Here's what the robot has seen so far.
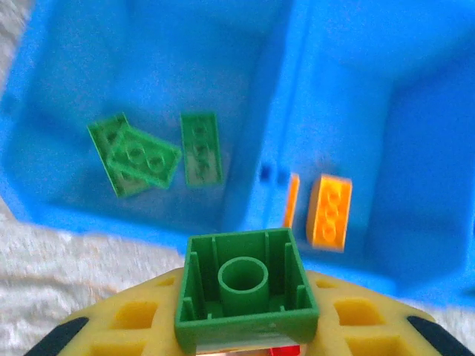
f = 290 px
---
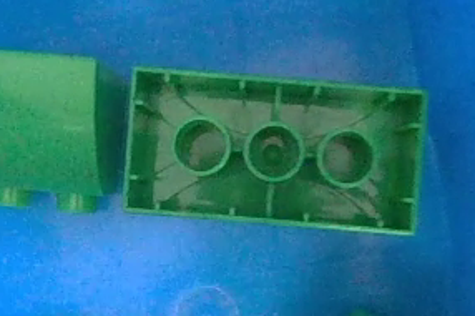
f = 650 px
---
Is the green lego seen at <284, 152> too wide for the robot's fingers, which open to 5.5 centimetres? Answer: No
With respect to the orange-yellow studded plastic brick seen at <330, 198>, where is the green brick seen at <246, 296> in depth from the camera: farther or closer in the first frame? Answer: Closer
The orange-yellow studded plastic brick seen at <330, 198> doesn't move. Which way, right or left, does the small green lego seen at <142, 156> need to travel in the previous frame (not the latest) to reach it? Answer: Right
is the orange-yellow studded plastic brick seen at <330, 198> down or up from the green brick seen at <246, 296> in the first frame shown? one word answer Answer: Up
